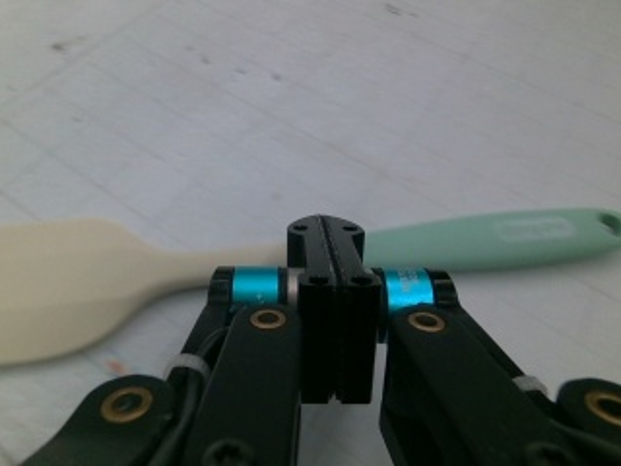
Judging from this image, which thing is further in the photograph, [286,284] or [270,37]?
[270,37]

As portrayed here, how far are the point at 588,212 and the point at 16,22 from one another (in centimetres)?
23.0

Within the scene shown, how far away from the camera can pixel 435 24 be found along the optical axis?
0.20 metres

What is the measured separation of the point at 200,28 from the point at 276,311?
153mm

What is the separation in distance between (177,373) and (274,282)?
0.03 metres

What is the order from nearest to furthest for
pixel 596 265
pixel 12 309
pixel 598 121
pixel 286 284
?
pixel 286 284 → pixel 12 309 → pixel 596 265 → pixel 598 121

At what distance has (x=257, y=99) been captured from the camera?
15.9 centimetres

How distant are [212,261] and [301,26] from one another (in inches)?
4.75

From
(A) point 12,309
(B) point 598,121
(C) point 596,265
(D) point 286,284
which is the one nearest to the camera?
(D) point 286,284

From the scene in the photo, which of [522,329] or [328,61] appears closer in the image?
[522,329]

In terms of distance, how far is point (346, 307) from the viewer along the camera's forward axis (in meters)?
0.08

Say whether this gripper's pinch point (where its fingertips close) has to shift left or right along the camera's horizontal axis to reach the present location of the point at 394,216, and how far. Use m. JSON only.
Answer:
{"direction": "right", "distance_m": 0.025}

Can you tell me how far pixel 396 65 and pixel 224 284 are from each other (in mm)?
137

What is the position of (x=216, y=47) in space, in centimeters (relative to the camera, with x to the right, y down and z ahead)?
(-3.9, -7.7, 17.3)

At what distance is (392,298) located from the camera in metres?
0.08

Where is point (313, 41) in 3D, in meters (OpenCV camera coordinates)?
(0.001, -0.082, 0.181)

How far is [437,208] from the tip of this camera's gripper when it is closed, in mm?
50

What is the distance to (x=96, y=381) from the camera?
0.10 meters

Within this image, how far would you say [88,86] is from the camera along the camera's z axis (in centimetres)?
15.4

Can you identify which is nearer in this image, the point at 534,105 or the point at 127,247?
the point at 127,247

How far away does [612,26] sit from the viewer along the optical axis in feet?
0.69

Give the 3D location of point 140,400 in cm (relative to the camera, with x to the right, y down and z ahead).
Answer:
(-2.2, 2.2, 5.4)

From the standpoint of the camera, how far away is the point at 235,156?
14.4cm

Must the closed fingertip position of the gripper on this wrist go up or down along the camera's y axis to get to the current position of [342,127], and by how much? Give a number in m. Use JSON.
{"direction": "up", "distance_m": 0.046}

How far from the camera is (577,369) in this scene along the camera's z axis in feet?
0.39

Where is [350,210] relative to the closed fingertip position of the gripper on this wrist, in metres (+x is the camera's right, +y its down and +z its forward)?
(0.011, -0.015, 0.023)

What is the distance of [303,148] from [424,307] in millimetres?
88
